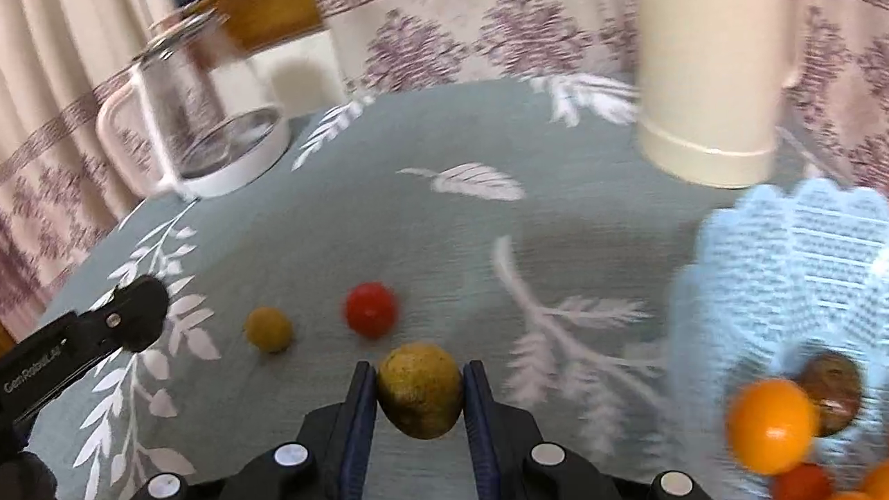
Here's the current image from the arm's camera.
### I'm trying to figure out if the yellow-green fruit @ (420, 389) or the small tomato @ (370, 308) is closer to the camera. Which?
the yellow-green fruit

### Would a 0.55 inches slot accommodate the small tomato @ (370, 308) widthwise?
no

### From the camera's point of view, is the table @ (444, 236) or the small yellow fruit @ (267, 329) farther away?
the table

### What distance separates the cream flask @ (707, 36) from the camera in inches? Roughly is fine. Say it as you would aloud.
eight inches

